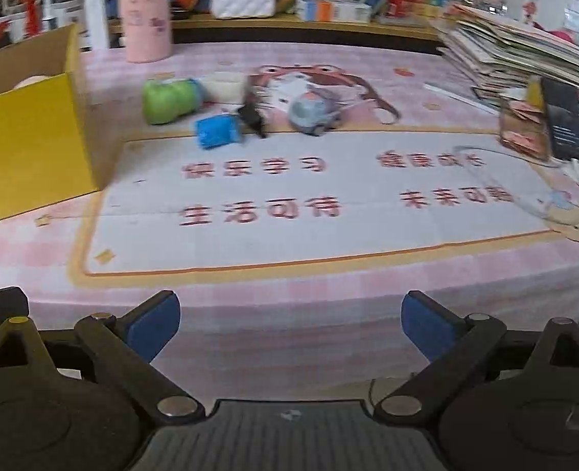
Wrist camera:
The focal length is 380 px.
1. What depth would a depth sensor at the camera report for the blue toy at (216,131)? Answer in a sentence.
Relative to the camera, the blue toy at (216,131) sits at a depth of 0.377 m.
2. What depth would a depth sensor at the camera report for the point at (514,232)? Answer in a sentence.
Along the camera's viewing axis, the point at (514,232) is 0.324 m out.
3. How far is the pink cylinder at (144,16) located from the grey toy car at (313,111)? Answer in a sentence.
The straight-line distance between the pink cylinder at (144,16) and the grey toy car at (313,111) is 0.365 m.
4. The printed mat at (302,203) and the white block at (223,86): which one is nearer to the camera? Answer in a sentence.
In the comparison between the printed mat at (302,203) and the white block at (223,86), the closer to the camera is the printed mat.
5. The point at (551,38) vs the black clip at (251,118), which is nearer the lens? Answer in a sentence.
Of the point at (551,38) and the black clip at (251,118), the shallower in depth is the black clip at (251,118).
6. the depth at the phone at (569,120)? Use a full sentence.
The distance between the camera and the phone at (569,120) comes out to 0.441 m.
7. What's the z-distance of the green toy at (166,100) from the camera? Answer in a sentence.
The depth at the green toy at (166,100) is 0.394 m.
